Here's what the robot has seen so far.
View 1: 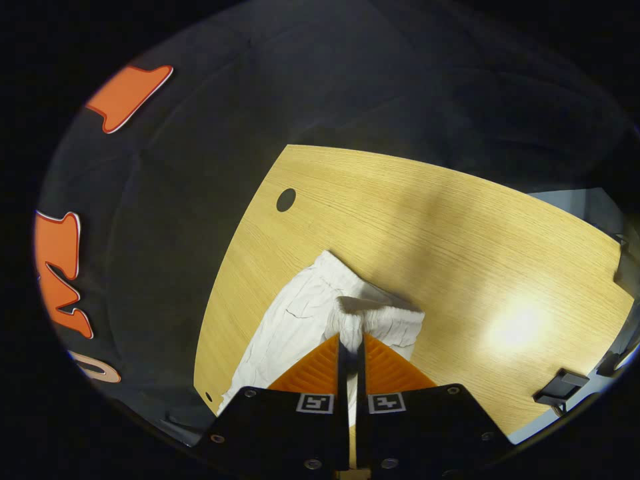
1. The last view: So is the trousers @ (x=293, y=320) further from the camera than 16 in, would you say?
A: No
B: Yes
A
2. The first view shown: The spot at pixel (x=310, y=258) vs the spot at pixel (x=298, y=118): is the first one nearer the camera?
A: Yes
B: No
A
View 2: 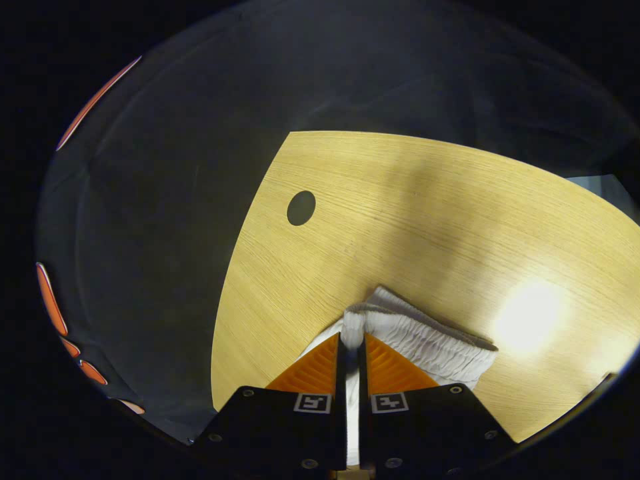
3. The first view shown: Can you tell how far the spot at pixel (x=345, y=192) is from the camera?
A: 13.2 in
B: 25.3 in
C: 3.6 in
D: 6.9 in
A
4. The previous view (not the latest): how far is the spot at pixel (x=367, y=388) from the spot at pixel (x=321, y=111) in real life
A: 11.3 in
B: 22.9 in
B
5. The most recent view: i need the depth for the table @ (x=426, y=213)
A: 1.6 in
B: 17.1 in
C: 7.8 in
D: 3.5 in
C
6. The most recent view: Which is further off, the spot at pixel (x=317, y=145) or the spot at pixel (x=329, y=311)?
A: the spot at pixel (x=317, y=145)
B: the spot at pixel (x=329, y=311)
A
